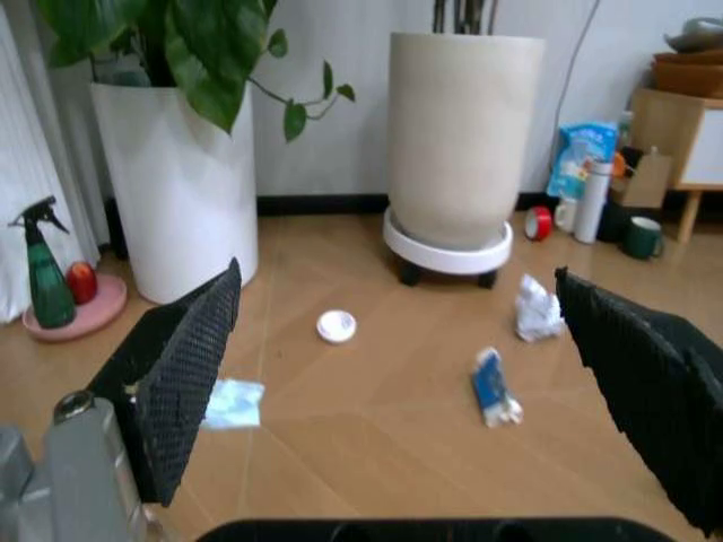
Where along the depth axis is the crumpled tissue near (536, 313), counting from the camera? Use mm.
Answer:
906 mm.
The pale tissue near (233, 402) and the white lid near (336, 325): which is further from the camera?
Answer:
The white lid.
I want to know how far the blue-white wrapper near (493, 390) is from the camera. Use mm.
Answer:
743 mm.
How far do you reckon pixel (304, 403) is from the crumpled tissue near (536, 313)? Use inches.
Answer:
23.2 in.
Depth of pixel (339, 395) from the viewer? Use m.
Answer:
0.774 m.
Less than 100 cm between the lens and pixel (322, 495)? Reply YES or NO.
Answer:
YES.
